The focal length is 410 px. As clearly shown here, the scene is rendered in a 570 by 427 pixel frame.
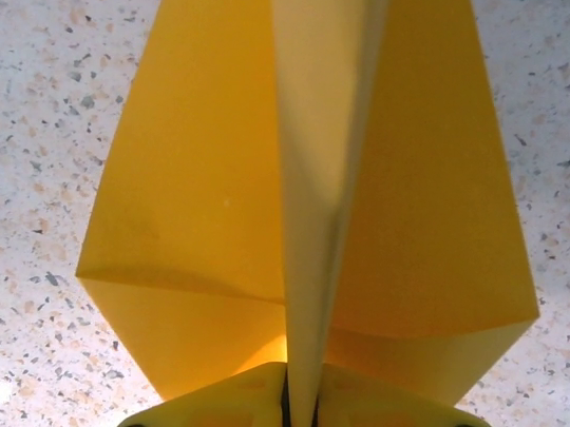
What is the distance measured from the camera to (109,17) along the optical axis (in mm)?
107

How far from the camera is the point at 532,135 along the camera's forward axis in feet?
0.33

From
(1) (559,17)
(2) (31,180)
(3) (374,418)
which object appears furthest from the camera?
(2) (31,180)

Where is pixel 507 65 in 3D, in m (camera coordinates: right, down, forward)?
(0.053, -0.035, 0.098)

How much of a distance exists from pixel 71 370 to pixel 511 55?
16.4cm

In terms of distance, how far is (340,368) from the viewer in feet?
0.27

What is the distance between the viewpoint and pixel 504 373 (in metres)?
0.12

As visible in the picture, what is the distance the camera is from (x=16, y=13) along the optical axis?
110mm

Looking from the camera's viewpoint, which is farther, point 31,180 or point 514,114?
point 31,180

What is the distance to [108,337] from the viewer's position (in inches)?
5.36

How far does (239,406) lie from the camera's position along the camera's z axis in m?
0.07

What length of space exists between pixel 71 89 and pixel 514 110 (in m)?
0.12

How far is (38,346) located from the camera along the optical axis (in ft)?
0.46

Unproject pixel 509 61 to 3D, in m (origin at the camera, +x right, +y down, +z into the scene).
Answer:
(0.053, -0.036, 0.098)

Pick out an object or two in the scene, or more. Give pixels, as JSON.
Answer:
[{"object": "paper plane", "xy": [207, 204]}]

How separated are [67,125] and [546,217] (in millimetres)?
133

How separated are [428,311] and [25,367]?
5.52 inches

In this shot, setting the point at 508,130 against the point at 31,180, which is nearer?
the point at 508,130
